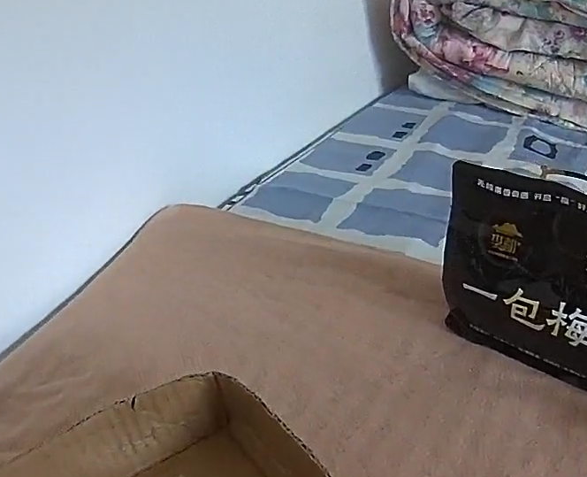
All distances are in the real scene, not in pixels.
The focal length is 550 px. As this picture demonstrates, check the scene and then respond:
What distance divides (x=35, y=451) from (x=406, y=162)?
64.6 centimetres

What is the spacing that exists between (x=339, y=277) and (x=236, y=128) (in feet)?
1.02

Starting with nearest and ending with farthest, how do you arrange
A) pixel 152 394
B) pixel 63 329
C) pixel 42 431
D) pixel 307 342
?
pixel 152 394, pixel 42 431, pixel 307 342, pixel 63 329

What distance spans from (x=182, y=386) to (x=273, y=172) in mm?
490

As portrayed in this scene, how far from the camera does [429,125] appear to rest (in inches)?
36.68

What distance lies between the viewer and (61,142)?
500 millimetres

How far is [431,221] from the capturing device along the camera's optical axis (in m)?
0.62

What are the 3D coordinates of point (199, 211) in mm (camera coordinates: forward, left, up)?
(621, 106, 32)

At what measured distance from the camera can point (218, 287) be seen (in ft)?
1.70

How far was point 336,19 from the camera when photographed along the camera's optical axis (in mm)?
913

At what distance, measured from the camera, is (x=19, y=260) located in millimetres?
477

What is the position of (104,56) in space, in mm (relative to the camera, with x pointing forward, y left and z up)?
(528, 184, 200)

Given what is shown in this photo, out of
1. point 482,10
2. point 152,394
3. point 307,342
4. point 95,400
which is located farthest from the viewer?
point 482,10

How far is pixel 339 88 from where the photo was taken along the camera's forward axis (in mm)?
961

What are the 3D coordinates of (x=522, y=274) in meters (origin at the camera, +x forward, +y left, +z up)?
(0.386, -0.173, -0.018)

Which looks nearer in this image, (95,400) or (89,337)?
(95,400)

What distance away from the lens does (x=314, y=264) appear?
1.764 feet

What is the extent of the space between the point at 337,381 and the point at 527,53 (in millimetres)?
805

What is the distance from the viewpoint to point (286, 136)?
0.84m

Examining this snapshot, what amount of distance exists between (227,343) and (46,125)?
0.27 meters

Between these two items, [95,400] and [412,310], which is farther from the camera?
[412,310]

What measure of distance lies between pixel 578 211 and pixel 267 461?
0.900 feet

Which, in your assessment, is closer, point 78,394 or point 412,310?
point 78,394
